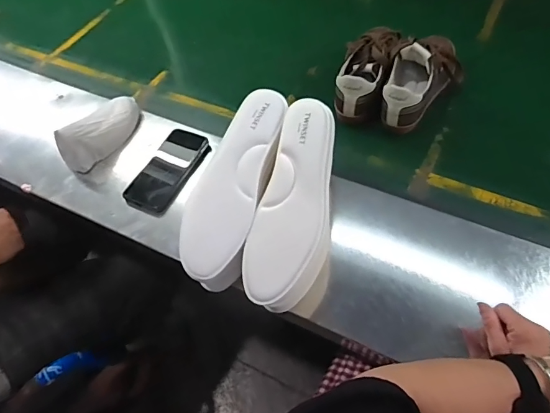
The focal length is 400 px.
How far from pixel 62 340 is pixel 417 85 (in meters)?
0.837

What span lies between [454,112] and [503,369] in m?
0.504

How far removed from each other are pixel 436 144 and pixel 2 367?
34.36 inches

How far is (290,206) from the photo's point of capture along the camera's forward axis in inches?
19.82

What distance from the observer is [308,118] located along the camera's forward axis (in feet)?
1.710

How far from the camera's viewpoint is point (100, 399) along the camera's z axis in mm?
1147

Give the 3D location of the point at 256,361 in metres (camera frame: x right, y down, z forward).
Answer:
(-0.053, 0.464, 1.209)

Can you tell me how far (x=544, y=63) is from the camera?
2.544 feet

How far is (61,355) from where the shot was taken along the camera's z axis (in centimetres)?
78.1

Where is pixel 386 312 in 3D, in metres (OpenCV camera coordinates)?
(0.146, 0.139, 0.522)

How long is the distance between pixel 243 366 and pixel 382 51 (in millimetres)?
947

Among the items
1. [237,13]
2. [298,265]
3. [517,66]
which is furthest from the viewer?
[237,13]

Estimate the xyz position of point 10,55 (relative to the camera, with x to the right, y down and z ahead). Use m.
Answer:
(-0.619, -0.356, 0.976)

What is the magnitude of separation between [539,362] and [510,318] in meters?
0.065

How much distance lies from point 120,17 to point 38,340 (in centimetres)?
77.0

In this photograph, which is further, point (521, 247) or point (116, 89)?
point (116, 89)

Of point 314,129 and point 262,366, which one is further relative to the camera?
point 262,366

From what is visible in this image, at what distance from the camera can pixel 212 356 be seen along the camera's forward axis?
123.5cm

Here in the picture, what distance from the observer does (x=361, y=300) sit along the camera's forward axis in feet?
1.755

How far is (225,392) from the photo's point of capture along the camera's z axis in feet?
3.884

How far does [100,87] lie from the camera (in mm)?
867

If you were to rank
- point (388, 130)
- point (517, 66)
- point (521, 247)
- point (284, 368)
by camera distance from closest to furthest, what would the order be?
point (521, 247) → point (388, 130) → point (517, 66) → point (284, 368)
